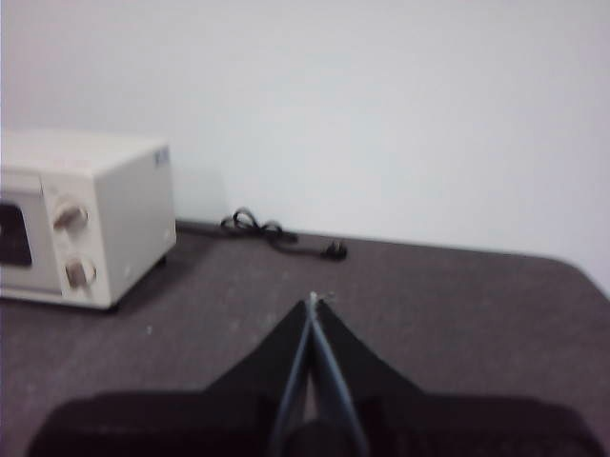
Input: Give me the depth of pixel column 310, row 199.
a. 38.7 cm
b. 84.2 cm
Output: b
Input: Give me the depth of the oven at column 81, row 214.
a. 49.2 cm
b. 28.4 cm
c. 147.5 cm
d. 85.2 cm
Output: a
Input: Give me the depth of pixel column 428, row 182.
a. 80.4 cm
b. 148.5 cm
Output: a
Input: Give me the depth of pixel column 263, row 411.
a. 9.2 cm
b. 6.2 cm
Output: b
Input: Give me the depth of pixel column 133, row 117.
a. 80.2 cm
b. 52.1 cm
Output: a
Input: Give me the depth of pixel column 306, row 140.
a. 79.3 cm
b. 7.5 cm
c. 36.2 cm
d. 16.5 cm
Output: a
